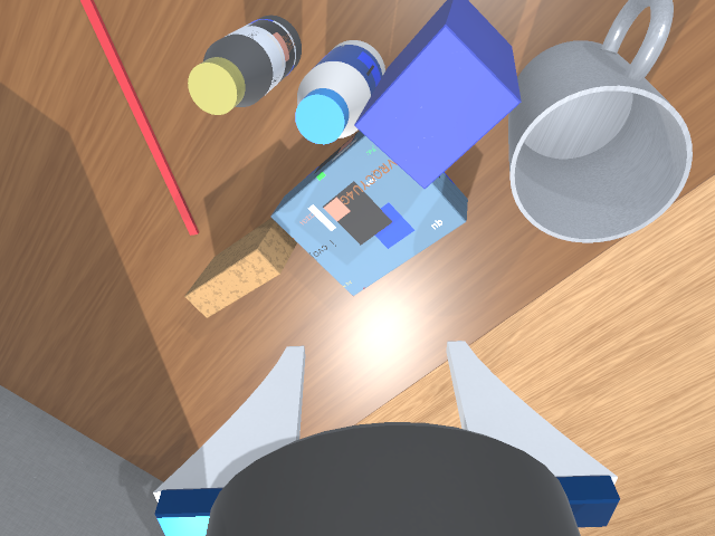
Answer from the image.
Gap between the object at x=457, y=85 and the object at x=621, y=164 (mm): 14
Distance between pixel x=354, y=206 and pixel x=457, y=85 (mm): 165
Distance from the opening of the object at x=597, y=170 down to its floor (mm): 112
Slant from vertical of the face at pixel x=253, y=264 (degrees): 90
